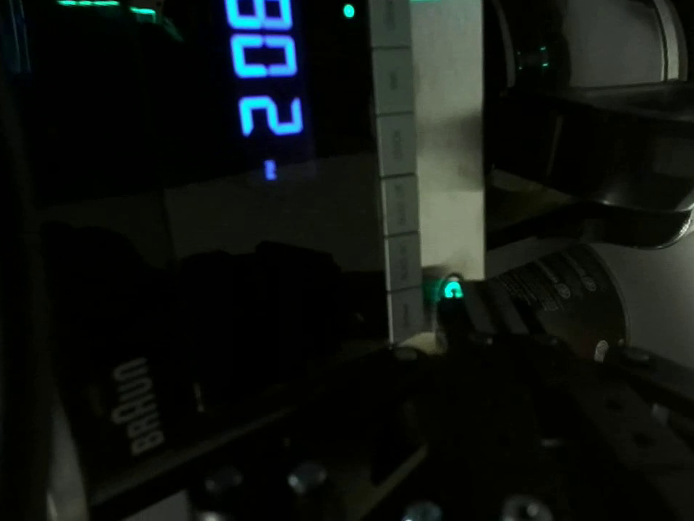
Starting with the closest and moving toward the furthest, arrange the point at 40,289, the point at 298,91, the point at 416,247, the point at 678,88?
1. the point at 40,289
2. the point at 298,91
3. the point at 416,247
4. the point at 678,88

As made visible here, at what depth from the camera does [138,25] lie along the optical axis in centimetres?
10.8

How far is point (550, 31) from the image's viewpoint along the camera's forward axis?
21.1 centimetres

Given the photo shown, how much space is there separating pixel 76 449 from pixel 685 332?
1.247 feet

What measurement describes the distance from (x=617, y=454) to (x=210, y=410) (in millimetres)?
88

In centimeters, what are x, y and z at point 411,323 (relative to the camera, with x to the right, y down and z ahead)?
(2.0, 1.9, 16.3)

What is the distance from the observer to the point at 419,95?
0.488 ft

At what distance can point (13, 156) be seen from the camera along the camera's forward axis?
4.02 inches

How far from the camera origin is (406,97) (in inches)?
5.68

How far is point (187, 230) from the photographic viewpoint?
4.72 inches

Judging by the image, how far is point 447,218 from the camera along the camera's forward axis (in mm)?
165

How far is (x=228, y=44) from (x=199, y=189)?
0.032 m

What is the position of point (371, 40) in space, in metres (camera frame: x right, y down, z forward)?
(0.006, -0.056, 0.135)

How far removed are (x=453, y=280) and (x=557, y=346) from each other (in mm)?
51

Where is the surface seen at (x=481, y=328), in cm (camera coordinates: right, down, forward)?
(3.5, 1.8, 13.4)

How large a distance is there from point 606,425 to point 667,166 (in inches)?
4.62

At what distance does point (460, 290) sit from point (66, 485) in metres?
0.111

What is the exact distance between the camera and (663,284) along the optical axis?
1.168 ft

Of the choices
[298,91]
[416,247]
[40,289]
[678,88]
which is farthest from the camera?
[678,88]

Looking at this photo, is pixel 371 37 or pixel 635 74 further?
pixel 635 74

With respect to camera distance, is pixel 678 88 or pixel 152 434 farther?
pixel 678 88

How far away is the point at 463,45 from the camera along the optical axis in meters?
0.155

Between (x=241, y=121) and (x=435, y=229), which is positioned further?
(x=435, y=229)
